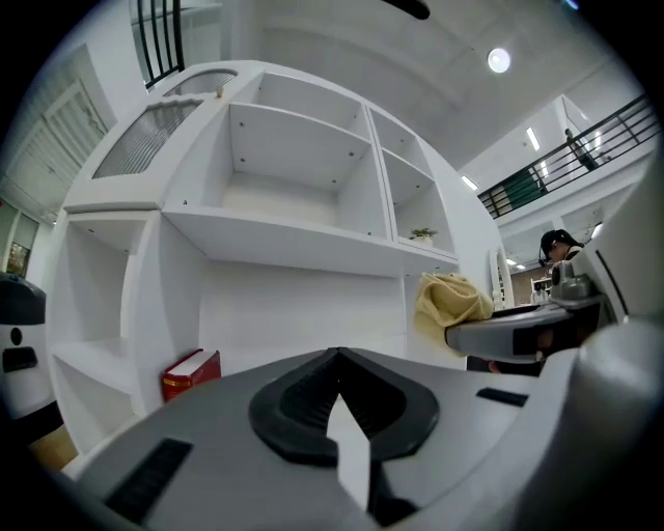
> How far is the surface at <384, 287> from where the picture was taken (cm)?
~58.3 cm
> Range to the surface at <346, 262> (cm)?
~40.7 cm
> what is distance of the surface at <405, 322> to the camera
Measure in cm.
~58.7 cm
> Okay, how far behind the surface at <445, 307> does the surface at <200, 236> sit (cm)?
~11.2 cm
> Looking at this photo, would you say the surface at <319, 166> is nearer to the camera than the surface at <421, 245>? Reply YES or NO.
NO
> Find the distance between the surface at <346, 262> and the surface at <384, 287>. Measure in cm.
~25.5 cm
